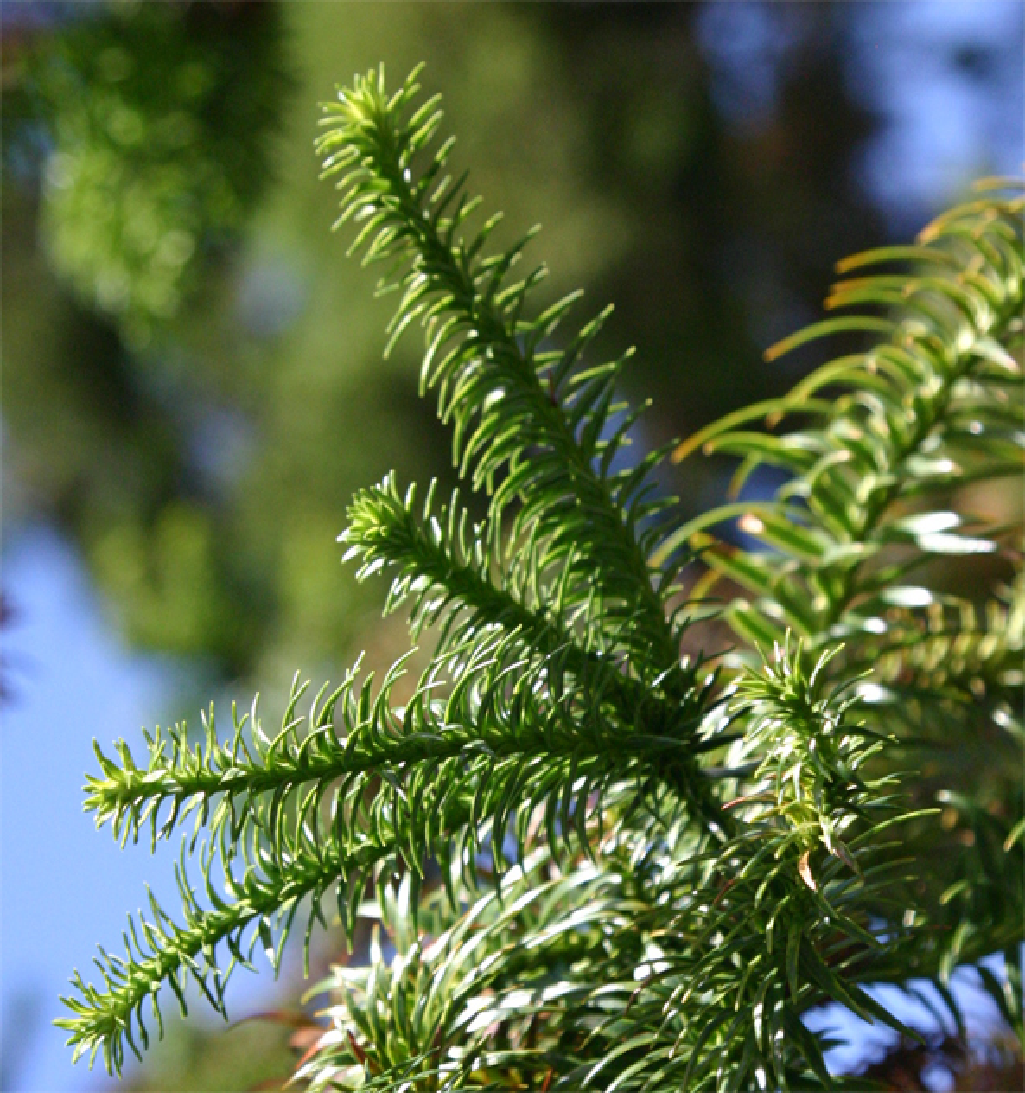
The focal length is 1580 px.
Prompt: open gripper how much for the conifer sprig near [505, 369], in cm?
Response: About 4 cm.

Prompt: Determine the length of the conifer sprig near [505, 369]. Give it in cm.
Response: About 13 cm.

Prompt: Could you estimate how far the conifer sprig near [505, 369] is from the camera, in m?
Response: About 0.31 m.

